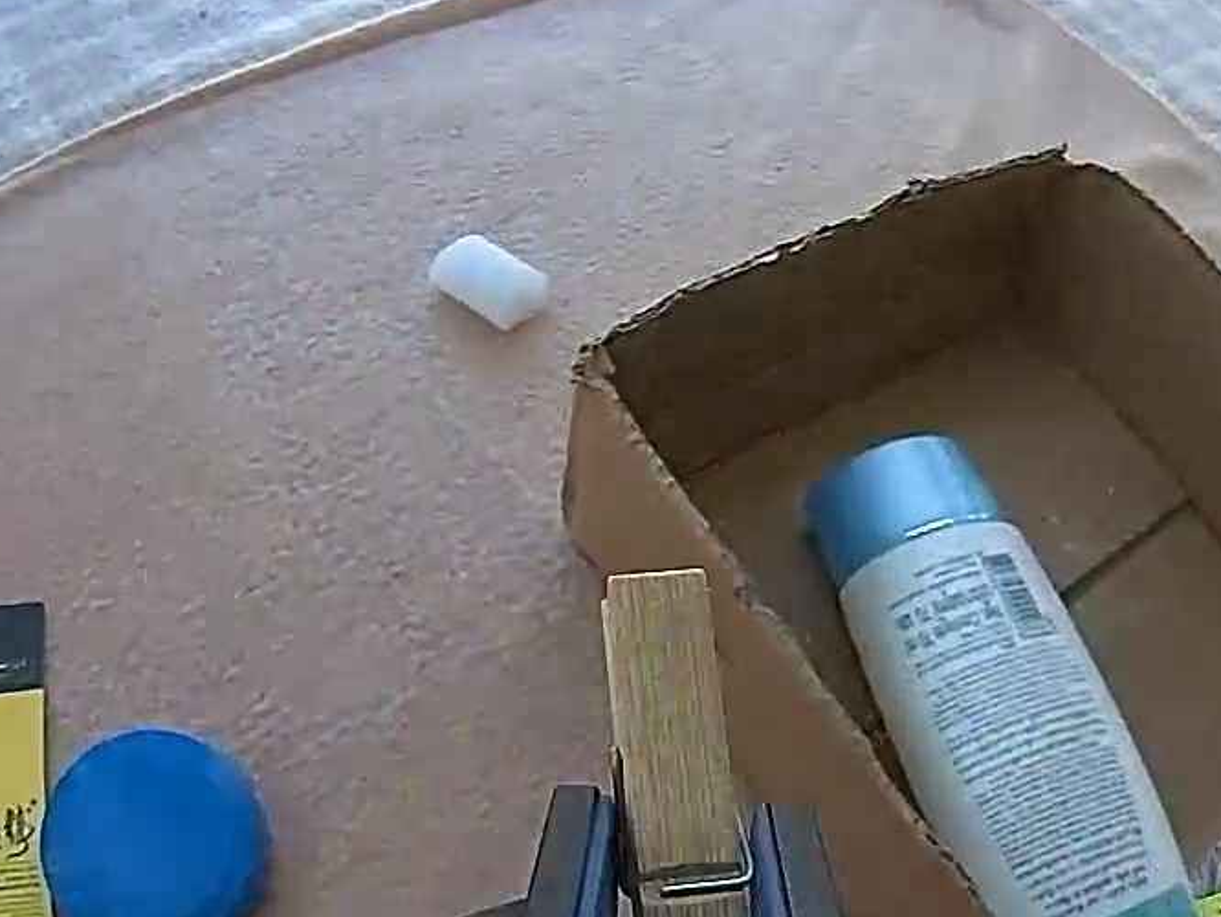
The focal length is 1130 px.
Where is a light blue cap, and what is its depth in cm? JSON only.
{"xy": [902, 505], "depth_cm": 24.4}
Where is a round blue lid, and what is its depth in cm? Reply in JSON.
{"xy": [154, 848], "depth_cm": 20.3}
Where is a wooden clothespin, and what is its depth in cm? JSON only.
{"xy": [677, 839], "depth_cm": 11.6}
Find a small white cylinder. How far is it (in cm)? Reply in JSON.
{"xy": [488, 283], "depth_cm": 29.7}
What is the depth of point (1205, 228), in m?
0.381
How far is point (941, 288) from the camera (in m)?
0.294
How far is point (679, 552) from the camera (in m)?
0.214
